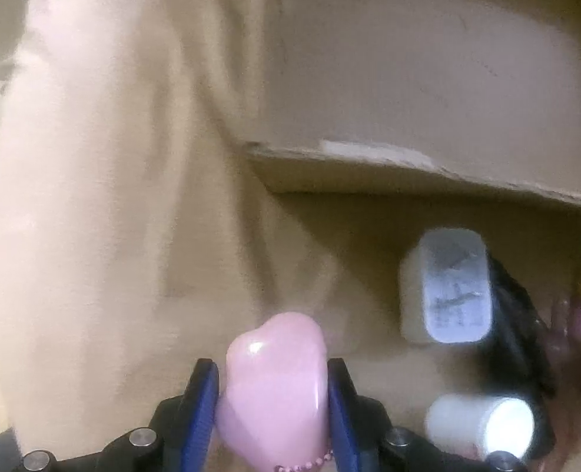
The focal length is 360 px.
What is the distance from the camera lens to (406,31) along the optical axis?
171 millimetres

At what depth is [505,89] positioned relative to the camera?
6.75 inches

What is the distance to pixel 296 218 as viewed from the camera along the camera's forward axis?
16.1 centimetres

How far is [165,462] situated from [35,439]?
13.7 cm

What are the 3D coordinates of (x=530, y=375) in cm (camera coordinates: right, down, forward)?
(11.1, 6.0, 13.0)

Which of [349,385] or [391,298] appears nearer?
[349,385]

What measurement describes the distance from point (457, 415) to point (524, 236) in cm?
10.1

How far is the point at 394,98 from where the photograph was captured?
170 mm

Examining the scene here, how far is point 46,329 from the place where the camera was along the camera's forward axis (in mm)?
147

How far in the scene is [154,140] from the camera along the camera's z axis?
170mm

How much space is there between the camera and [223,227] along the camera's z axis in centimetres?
15.8

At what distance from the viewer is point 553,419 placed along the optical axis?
130mm

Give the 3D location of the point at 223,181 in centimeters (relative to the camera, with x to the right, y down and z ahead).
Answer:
(-3.0, -2.5, 16.4)

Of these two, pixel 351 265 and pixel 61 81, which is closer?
pixel 351 265

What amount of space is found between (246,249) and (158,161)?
0.06m

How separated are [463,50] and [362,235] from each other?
128 millimetres

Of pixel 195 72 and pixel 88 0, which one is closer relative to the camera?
pixel 195 72

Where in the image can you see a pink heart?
(274, 397)
